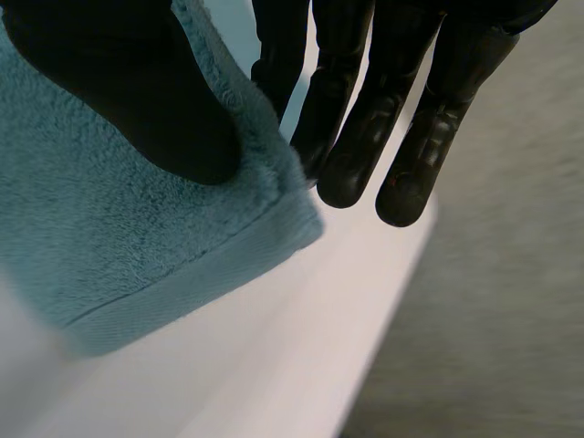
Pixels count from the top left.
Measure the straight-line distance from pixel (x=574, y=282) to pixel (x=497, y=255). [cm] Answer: 12.1
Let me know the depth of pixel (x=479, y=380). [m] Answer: 0.778
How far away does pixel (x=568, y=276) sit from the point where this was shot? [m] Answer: 0.608
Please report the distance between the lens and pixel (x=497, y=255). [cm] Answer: 65.8
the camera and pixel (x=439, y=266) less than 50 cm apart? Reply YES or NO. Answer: NO.
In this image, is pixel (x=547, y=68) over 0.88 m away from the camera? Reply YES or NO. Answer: NO.
